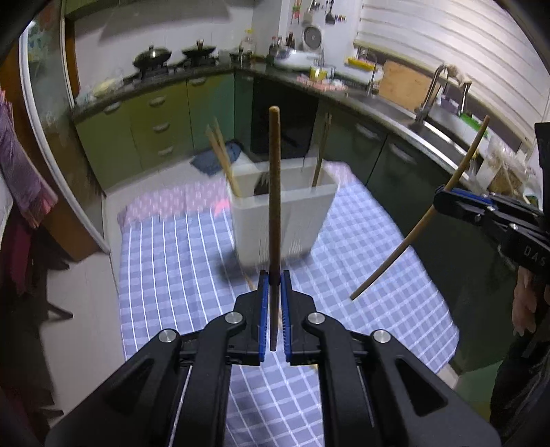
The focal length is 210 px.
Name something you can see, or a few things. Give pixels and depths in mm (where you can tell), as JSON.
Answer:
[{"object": "blue checked cloth", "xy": [172, 260], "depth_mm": 349}, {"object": "sink", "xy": [440, 139], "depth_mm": 752}, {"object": "dark brown chopstick", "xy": [275, 192], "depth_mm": 104}, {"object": "white utensil holder", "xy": [286, 223]}]

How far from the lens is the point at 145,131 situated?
4.148 feet

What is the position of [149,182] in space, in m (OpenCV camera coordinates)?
(-1.037, -0.359, 1.539)

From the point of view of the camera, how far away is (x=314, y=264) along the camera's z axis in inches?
14.59

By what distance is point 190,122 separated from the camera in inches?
57.71

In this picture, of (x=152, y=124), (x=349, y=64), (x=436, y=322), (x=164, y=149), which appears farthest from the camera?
(x=164, y=149)

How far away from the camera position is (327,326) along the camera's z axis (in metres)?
0.074

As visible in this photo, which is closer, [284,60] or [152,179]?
[284,60]

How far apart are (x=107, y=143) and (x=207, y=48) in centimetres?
106.1

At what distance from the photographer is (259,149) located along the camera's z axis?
5.318 feet

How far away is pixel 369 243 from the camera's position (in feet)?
1.350

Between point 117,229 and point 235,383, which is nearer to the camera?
point 235,383

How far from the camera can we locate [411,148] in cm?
65.7

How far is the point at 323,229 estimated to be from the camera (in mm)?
425

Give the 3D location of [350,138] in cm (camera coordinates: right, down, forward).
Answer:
(36.7, -40.8, 89.0)

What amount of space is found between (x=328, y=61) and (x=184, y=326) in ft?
5.897

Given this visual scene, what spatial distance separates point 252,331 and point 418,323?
1.275ft

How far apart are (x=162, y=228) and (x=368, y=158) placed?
0.864 meters
